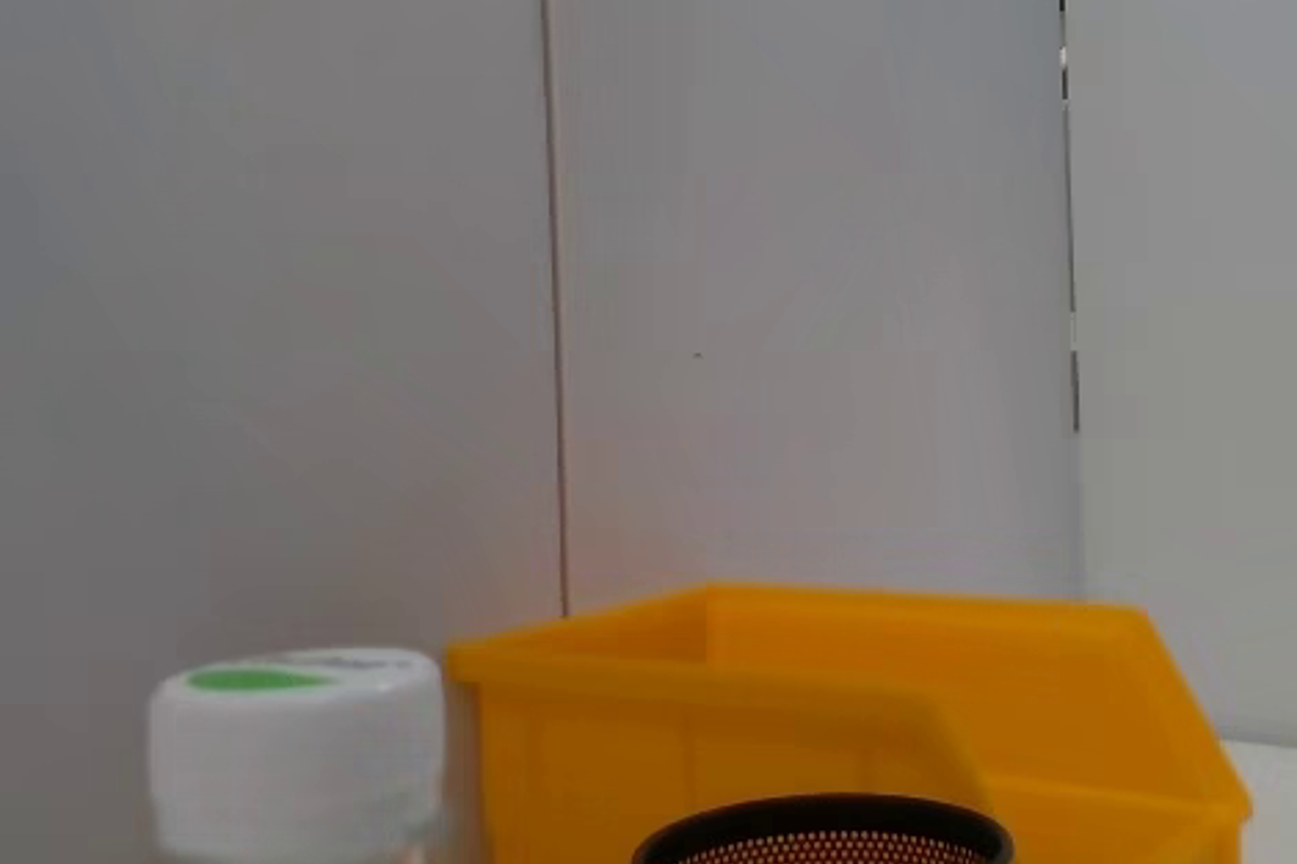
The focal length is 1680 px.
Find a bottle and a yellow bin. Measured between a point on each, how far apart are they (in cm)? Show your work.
Bottle: at (296, 760), depth: about 18.3 cm
Yellow bin: at (1038, 713), depth: about 56.6 cm
Offset in the image plane: about 14.8 cm
Depth offset = 56.6 - 18.3 = 38.3 cm
Distance = sqrt(offset in the image plane^2 + depth offset^2) = sqrt(14.8^2 + 38.3^2) = 41.1 cm
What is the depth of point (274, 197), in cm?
48.8
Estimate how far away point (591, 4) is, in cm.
60.7
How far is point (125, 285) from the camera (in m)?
0.447
